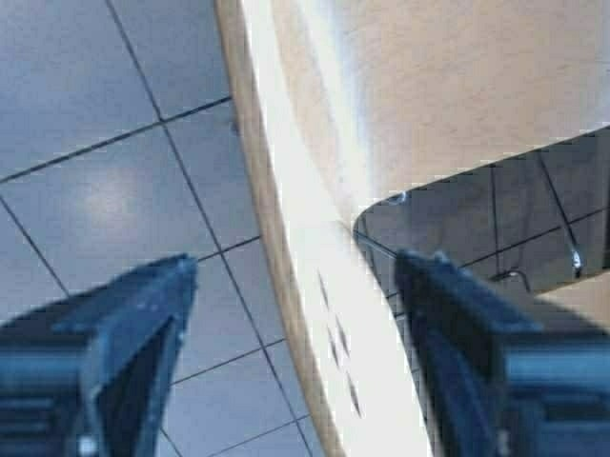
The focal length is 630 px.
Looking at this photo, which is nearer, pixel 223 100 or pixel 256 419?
pixel 223 100

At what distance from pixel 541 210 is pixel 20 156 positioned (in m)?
1.00

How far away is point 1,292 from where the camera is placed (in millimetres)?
1098

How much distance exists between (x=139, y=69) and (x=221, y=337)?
0.59 m

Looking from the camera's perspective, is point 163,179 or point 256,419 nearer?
point 163,179

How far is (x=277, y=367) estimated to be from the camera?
1.41 metres

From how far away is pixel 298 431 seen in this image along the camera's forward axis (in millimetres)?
1571

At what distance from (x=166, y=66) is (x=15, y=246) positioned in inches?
15.74

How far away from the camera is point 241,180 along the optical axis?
1098 mm

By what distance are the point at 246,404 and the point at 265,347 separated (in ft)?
0.59

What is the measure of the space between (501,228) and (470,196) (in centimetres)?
13.3

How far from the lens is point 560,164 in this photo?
1.27m

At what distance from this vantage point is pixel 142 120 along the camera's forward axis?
3.212ft

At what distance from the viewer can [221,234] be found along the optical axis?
115.2 centimetres

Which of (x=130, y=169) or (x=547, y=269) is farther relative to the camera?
(x=547, y=269)

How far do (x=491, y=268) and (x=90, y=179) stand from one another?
0.87 metres

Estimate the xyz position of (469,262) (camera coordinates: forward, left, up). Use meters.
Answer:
(1.379, -0.355, -0.031)

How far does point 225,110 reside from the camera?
101.1 centimetres

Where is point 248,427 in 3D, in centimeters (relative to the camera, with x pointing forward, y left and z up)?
(150.1, 13.7, -42.4)

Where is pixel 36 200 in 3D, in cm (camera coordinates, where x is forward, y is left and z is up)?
(101.0, 43.0, 7.7)

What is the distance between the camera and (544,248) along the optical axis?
140.5 centimetres
